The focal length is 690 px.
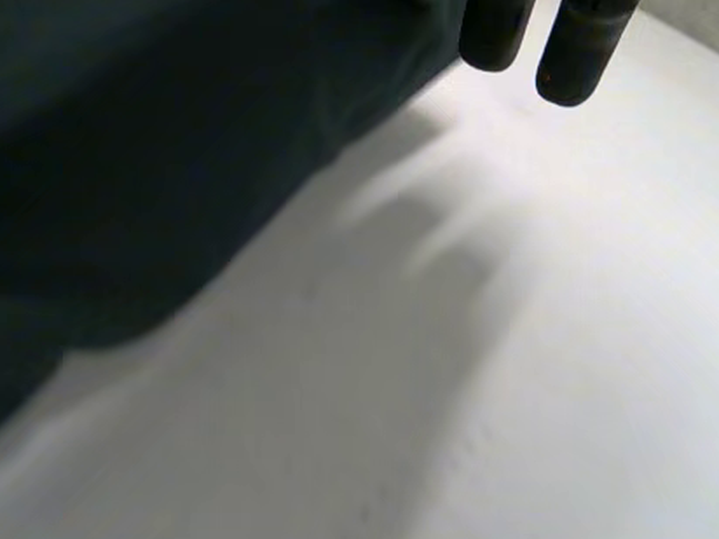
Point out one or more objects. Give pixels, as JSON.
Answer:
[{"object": "shorts", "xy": [77, 140]}]

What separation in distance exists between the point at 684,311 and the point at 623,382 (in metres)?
0.054

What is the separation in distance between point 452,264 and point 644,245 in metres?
0.092

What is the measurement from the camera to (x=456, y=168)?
23.8 cm

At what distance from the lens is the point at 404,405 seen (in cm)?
15.2

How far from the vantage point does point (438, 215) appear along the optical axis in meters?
0.213

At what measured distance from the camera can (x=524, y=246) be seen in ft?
0.723

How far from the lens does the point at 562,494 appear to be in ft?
0.500

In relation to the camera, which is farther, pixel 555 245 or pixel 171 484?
pixel 555 245

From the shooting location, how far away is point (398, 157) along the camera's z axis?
0.748 ft

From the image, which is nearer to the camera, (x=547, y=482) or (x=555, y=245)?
(x=547, y=482)

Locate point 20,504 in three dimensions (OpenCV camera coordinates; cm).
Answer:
(-5.4, 3.8, 10.4)

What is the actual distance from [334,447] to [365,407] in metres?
0.014

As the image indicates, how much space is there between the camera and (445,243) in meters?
0.205

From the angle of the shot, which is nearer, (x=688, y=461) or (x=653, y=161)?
(x=688, y=461)

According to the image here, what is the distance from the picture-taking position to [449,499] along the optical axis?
0.139 m

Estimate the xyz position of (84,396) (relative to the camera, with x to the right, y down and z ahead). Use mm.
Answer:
(-50, 23, 122)

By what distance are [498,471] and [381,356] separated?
0.035 meters
